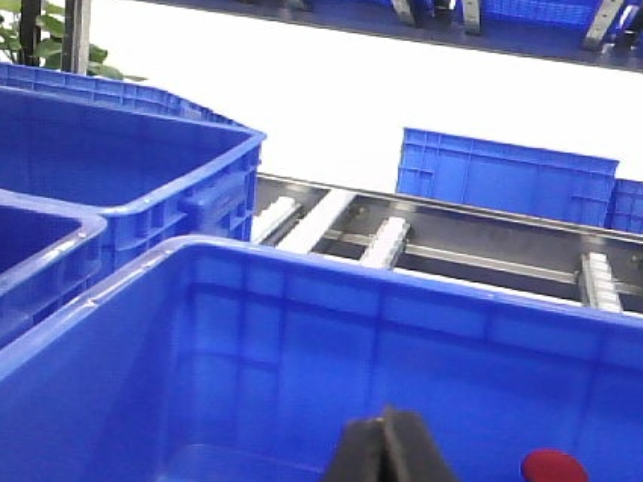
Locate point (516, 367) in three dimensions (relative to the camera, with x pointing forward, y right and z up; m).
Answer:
(0.442, 0.119, -0.078)

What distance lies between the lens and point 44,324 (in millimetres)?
358

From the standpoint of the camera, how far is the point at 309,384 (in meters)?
0.486

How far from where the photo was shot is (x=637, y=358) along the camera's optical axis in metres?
0.421

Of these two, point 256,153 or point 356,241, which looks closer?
point 256,153

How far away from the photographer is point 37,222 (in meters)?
0.490

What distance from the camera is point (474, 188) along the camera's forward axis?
1.142 metres

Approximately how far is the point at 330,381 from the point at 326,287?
0.066 m

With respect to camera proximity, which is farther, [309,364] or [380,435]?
[309,364]

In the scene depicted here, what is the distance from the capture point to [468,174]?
1.141 metres

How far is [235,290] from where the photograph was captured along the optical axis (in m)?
0.478

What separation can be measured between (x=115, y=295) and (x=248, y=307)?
0.101m

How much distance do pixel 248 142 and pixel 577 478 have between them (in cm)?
43.0

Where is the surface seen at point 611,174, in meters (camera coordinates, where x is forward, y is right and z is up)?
(1.080, 0.432, 0.099)

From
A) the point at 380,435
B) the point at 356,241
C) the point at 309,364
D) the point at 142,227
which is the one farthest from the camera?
the point at 356,241

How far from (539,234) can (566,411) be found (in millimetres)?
522

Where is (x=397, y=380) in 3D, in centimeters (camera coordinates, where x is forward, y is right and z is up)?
(46.7, 4.8, -8.9)

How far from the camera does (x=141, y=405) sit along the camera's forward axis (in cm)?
45.2

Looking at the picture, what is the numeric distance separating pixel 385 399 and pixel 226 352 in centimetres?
11.0

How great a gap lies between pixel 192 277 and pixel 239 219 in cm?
27.4

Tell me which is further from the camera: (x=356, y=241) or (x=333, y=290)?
(x=356, y=241)

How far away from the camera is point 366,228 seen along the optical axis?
99.0cm

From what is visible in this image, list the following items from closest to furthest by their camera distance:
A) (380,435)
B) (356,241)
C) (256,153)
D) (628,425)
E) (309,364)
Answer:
(380,435)
(628,425)
(309,364)
(256,153)
(356,241)
